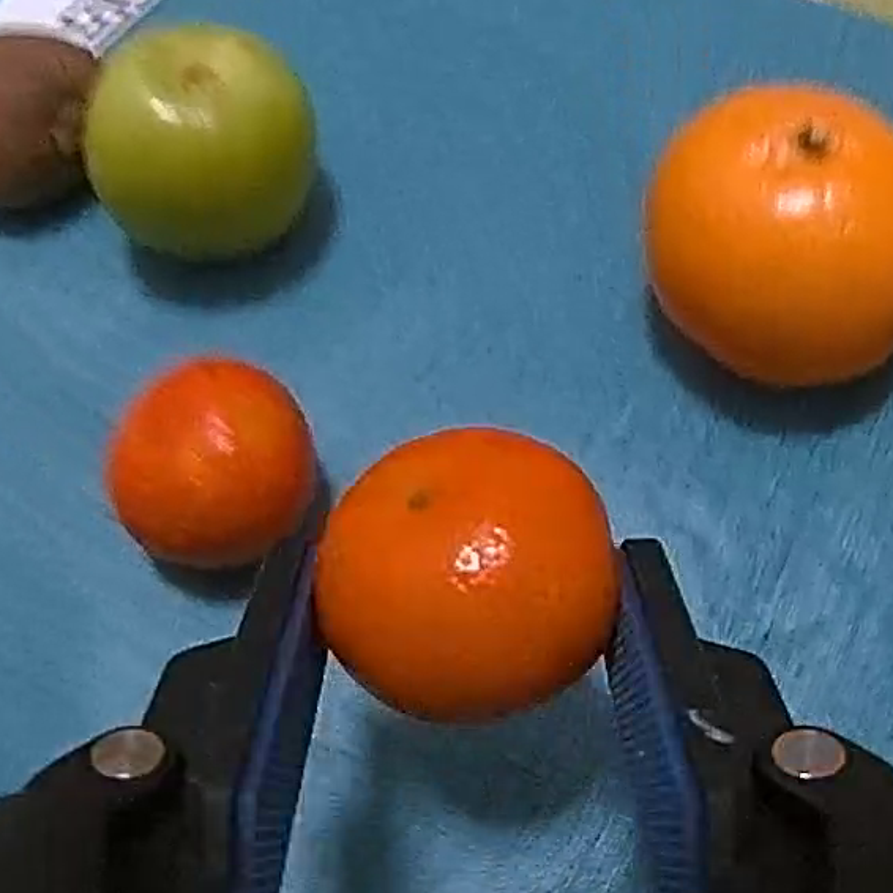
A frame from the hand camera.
Q1. Shifting my gaze from the large orange at pixel (795, 235) to the tangerine at pixel (464, 573) in this shot, do my eyes move left or right?
A1. Left

Q2. If the large orange at pixel (795, 235) stays put and the tangerine at pixel (464, 573) is nudged sideways toward it, is the tangerine at pixel (464, 573) nudged left or right?
A2. Right

Q3. In top-left-origin pixel coordinates, would checking whether the y of the tangerine at pixel (464, 573) exceeds the y of the large orange at pixel (795, 235) return true?
A3. Yes

